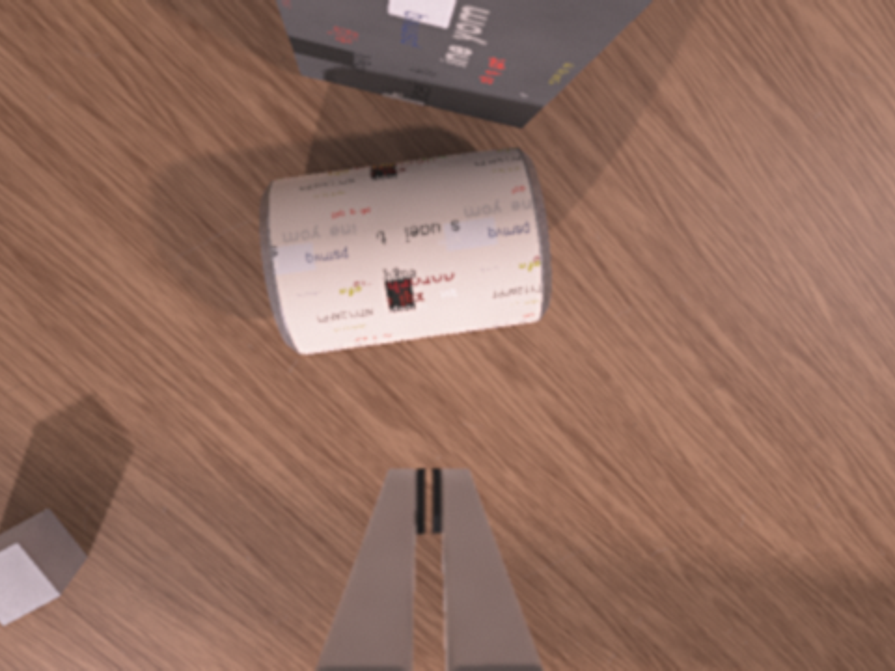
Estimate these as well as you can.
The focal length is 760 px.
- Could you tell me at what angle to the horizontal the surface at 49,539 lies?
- about 90 deg
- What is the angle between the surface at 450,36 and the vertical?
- about 12 deg
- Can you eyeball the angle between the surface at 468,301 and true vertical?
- about 62 deg
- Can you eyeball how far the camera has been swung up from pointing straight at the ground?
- about 16 deg
